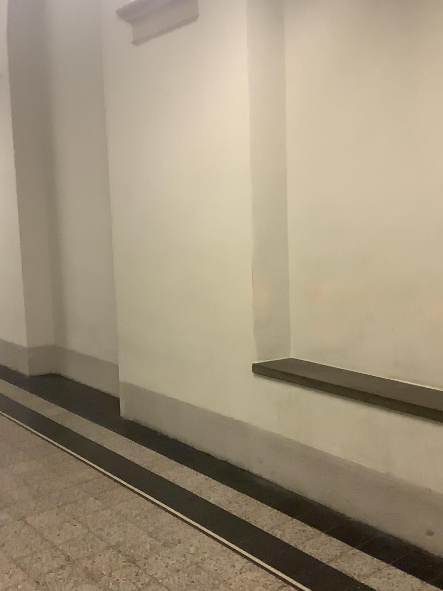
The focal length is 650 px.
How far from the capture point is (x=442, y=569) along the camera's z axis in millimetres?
2878

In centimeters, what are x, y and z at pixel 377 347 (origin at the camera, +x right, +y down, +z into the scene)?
(85, 28, 351)

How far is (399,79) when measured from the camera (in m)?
3.20

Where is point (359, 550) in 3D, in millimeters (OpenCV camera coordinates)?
(641, 1185, 3043)

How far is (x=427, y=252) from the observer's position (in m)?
3.19

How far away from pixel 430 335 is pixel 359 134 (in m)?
1.12

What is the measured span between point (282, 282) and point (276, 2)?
164 cm

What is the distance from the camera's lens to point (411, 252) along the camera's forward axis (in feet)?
10.7

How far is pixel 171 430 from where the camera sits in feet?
15.5

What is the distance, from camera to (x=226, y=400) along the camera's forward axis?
419cm

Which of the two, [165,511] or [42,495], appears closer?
[165,511]

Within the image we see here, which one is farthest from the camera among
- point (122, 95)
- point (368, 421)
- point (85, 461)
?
point (122, 95)

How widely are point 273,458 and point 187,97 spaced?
7.61 feet

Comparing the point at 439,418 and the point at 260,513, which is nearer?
the point at 439,418

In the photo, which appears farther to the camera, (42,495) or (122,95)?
(122,95)

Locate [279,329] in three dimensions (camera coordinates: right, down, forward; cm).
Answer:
(36, 21, 405)

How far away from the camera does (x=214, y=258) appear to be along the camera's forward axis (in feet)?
13.5

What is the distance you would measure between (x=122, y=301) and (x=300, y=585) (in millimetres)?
2695

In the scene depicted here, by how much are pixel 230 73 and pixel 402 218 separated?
140cm

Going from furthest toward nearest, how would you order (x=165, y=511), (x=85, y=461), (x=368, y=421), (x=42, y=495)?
(x=85, y=461) > (x=42, y=495) > (x=165, y=511) > (x=368, y=421)

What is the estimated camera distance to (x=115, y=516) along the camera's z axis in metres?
3.49

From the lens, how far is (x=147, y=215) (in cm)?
470

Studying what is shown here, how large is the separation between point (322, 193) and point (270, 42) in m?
0.93
